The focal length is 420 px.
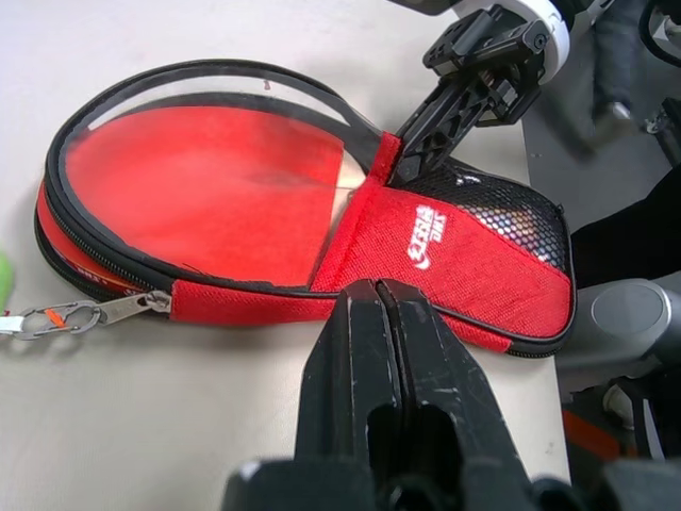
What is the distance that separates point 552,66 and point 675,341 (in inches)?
8.03

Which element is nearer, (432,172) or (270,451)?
(270,451)

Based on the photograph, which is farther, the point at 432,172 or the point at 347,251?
the point at 432,172

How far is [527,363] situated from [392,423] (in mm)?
165

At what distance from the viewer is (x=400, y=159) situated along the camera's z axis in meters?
0.219

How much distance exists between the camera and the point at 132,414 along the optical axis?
163mm

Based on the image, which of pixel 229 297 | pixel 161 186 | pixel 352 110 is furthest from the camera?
pixel 352 110

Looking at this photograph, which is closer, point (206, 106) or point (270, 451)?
point (270, 451)

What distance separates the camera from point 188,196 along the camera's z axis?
0.193 m

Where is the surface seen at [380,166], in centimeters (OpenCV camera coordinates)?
(2.2, -4.9, 22.6)

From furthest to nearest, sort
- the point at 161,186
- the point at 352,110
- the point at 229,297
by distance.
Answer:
the point at 352,110, the point at 161,186, the point at 229,297

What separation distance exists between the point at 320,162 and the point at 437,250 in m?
0.079

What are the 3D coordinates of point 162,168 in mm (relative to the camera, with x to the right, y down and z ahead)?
(-85, -43, 200)

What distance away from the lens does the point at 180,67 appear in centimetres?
23.0

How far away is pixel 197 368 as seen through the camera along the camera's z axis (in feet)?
0.579

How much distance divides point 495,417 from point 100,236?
0.152 metres

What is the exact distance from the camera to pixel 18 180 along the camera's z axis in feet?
0.731

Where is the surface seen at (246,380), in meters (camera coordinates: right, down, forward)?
(-0.040, 0.052, 0.177)

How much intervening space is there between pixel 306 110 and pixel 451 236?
11.3 cm

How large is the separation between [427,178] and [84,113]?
0.177 meters

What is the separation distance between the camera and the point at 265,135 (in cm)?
23.1

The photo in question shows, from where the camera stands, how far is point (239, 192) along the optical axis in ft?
0.664

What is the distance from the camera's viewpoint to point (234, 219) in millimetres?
190
